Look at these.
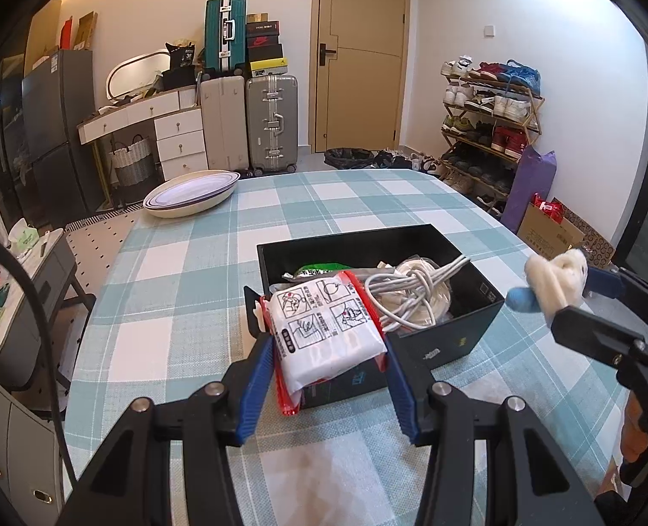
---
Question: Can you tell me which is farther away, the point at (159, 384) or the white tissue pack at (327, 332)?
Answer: The point at (159, 384)

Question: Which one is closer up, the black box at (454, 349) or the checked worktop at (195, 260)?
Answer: The black box

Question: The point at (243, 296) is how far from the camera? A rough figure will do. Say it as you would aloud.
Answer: Two hundred seventy-one millimetres

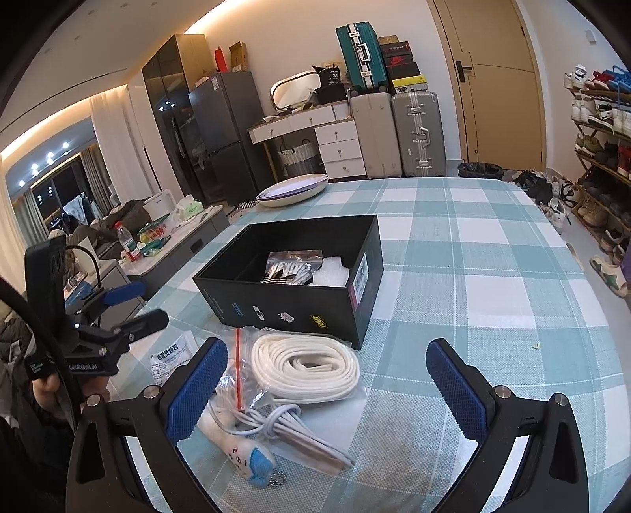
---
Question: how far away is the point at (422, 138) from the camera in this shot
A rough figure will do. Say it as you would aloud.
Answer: One thousand four hundred seventy-seven millimetres

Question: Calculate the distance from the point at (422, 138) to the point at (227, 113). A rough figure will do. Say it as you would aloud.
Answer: One thousand seven hundred fifty-three millimetres

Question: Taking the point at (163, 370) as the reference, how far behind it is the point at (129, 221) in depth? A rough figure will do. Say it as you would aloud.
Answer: One thousand one hundred ninety-three millimetres

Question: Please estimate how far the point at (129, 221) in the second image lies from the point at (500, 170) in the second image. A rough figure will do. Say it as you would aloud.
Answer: Two thousand four hundred ninety-seven millimetres

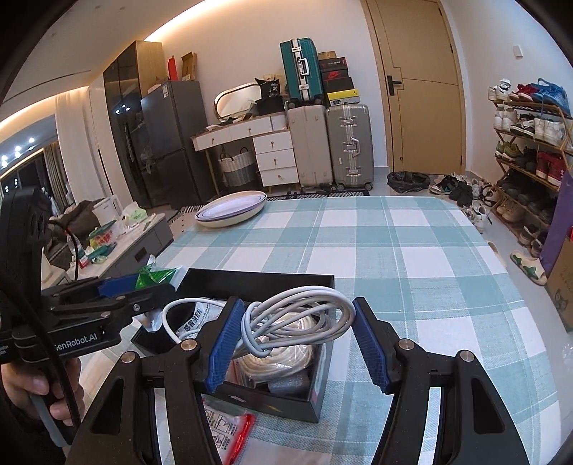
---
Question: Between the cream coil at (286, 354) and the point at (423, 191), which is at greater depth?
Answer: The point at (423, 191)

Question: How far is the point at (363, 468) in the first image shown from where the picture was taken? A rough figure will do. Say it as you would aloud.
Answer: One hundred forty millimetres

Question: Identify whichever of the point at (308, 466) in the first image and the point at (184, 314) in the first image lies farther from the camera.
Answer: The point at (184, 314) in the first image

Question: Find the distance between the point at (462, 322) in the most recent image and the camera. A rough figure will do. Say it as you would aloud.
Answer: One hundred ninety-four millimetres

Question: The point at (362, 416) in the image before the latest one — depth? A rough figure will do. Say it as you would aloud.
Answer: One hundred fifty-eight millimetres

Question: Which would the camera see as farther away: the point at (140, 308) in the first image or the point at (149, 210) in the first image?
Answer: The point at (149, 210) in the first image

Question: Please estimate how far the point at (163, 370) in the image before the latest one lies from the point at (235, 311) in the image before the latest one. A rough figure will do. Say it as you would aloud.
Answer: One hundred twenty-four millimetres

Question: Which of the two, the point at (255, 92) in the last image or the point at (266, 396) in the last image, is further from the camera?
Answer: The point at (255, 92) in the last image

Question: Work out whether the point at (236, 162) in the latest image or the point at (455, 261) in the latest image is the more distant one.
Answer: The point at (236, 162) in the latest image

